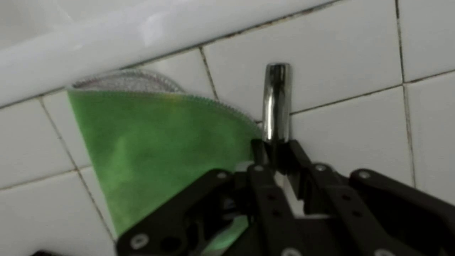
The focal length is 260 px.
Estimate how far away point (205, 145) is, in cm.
16.2
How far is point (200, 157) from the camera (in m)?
0.162
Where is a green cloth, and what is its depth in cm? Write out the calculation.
Position in the image: (160, 142)
Opposite edges: (91, 160), (238, 110)
Size in the image = √((238 - 91)² + (160 - 110)²) = 155 px
Physical size ≈ 9.7 cm
Distance = focal length × physical size / size in the image = 260 × 9.7 / 155 = 16.3 cm
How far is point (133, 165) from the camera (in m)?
0.161
